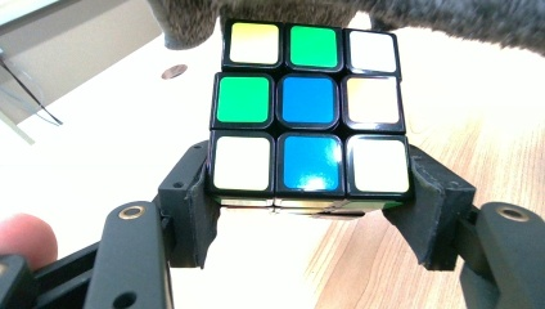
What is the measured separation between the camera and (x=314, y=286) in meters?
0.183

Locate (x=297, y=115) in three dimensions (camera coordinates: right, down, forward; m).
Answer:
(0.008, -0.012, 0.086)

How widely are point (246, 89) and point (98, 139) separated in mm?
366

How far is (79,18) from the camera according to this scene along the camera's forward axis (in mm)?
1305

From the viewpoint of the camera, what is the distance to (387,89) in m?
0.089

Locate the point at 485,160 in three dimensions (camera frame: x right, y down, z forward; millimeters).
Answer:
(169, 5, 220)

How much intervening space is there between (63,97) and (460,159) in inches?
64.15

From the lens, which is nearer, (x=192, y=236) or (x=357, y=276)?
(x=192, y=236)

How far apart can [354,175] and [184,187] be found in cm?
4.6

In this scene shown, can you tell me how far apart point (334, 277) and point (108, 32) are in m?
1.676

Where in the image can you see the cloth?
(450, 19)

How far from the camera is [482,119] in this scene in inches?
9.79

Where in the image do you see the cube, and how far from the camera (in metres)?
(309,110), 0.086 metres

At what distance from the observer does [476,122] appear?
9.74 inches

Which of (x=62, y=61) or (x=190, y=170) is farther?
(x=62, y=61)

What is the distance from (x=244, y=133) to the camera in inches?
3.28

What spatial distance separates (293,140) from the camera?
8.3 cm

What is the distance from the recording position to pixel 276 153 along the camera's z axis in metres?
0.082

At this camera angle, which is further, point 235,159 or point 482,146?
point 482,146
